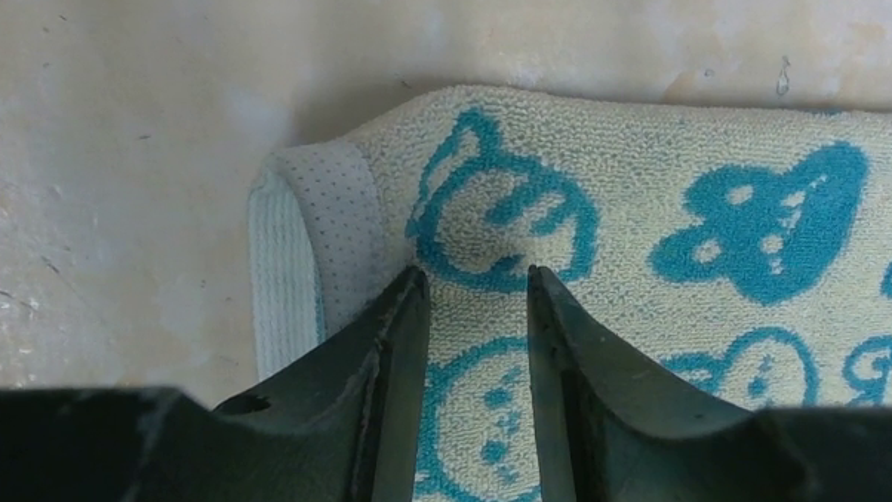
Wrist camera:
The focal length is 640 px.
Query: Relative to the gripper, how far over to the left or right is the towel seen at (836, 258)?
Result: right 4 inches
